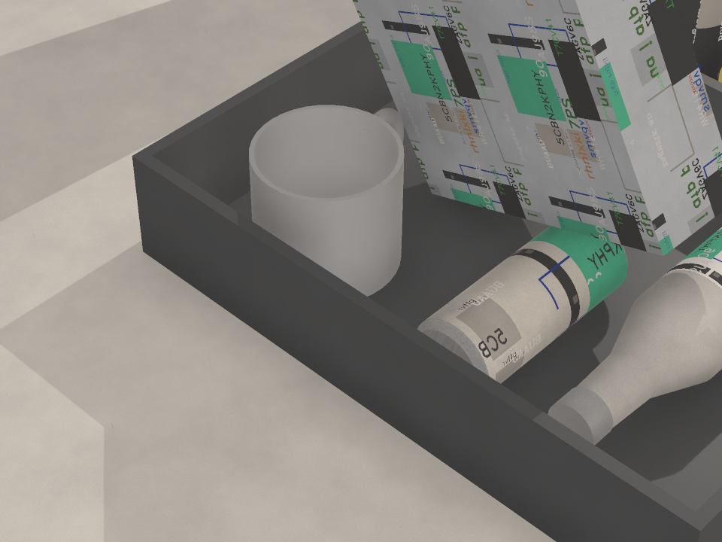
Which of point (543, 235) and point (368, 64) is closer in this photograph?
point (543, 235)

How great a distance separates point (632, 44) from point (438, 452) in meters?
0.239

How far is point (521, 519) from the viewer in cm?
85.2

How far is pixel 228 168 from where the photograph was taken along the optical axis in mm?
1015

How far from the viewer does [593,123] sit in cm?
84.8

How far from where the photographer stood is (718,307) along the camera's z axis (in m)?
0.886

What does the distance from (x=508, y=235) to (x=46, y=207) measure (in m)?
0.293

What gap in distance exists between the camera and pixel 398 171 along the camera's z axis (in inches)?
36.71

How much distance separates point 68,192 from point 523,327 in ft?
1.073

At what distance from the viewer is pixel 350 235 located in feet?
3.061

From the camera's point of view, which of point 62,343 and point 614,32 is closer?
point 614,32

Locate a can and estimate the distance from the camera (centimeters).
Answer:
(528, 300), 89.8 centimeters

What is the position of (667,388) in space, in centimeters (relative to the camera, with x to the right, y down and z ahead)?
(16.5, 6.4, 88.1)

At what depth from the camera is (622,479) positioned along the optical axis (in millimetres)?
775

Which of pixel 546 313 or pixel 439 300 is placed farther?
pixel 439 300

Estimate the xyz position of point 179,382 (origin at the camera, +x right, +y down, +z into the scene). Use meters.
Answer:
(-0.103, 0.063, 0.923)

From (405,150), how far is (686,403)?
271 mm

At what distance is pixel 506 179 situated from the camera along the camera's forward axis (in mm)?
955
